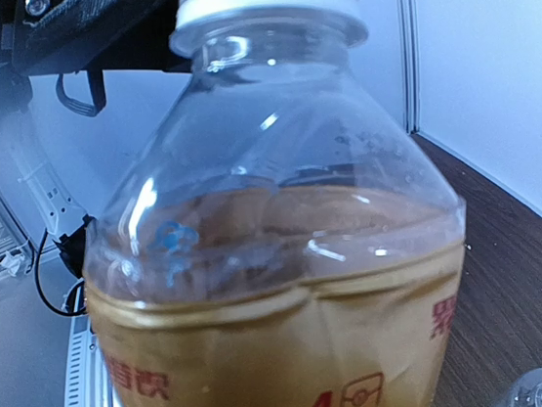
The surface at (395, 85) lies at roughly 73.9 cm from the camera.
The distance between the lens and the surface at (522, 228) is 44.6 cm.
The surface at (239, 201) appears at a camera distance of 5.7 cm.
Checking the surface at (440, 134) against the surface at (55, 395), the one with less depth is the surface at (55, 395).
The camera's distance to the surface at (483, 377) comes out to 29.0 cm.
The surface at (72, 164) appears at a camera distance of 58.4 cm.
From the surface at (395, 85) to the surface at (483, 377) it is 66.7 cm.
